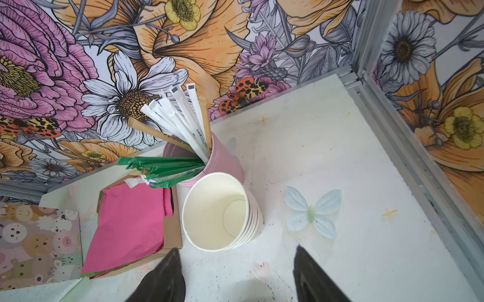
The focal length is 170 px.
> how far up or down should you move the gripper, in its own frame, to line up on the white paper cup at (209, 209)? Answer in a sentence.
It's 10.2 cm down.
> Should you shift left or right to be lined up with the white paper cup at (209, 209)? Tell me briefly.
Left, as far as I can tell.
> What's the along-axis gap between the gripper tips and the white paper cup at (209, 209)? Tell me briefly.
About 14.5 cm along the axis.
